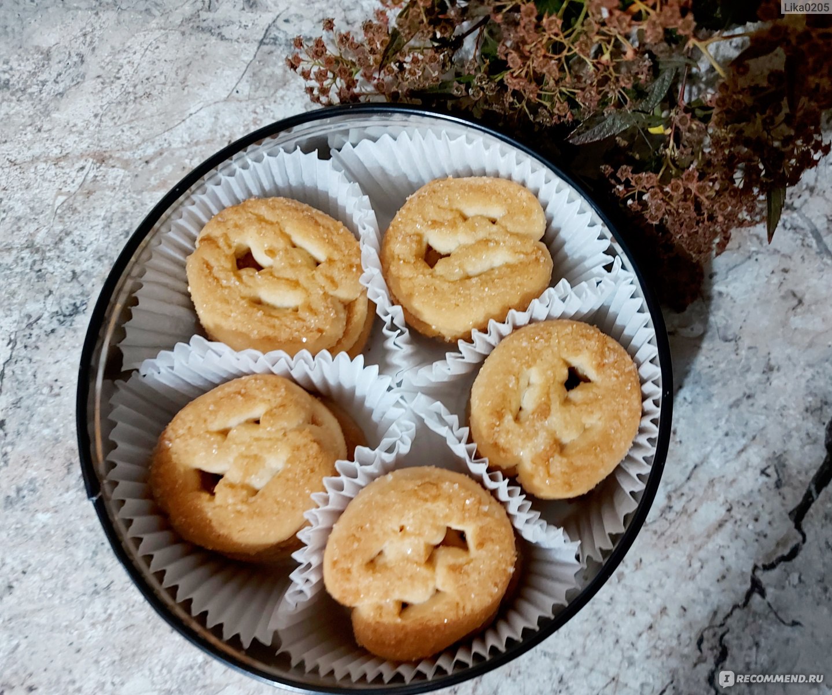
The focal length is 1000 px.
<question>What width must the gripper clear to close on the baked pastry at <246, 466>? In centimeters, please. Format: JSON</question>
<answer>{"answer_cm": 5.8}</answer>
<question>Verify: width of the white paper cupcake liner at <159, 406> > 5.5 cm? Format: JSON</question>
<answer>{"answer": true}</answer>
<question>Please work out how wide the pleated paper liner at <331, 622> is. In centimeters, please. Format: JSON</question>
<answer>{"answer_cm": 9.0}</answer>
